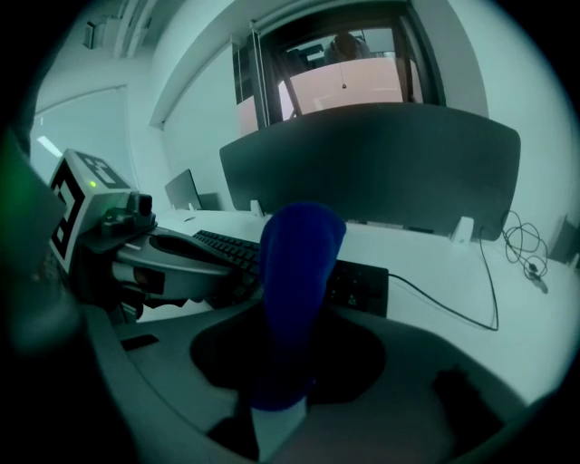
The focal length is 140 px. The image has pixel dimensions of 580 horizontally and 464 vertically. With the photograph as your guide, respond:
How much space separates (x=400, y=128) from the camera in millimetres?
162

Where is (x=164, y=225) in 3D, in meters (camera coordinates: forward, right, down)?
(0.658, -0.778, -0.045)

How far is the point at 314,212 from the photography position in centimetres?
8.6

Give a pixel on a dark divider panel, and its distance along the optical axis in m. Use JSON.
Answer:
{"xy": [381, 172], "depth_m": 0.218}

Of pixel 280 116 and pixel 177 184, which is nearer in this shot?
pixel 280 116

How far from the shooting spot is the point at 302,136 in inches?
10.25

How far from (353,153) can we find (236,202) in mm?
416

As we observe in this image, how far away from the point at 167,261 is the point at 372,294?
0.186 m

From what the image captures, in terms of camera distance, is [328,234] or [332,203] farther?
[332,203]

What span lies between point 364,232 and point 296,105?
91.1cm

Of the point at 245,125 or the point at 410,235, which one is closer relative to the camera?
the point at 410,235

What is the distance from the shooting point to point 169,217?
800mm

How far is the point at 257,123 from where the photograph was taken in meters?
0.580

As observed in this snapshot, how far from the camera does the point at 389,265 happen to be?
0.188 metres

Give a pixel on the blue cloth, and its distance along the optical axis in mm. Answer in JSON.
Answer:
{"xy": [300, 272], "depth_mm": 75}

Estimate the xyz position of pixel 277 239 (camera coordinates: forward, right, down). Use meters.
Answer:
(0.083, -0.008, 0.004)

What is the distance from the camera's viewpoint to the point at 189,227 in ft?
1.685

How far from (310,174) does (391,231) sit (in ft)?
0.721

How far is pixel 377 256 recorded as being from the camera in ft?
0.689
